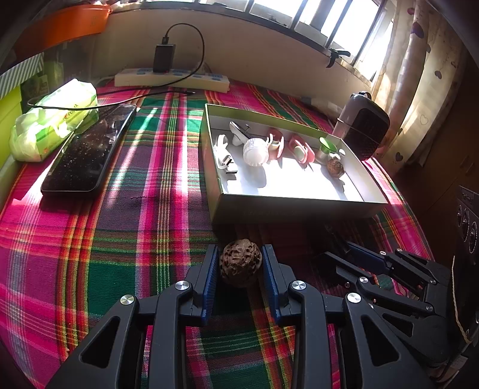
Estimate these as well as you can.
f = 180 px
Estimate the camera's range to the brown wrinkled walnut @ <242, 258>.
0.107 m.
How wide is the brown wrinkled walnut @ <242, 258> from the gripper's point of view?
0.025 m.
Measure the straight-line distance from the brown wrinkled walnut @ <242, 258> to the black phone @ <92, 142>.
0.190 m.
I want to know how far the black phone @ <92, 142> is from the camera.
0.143 m.
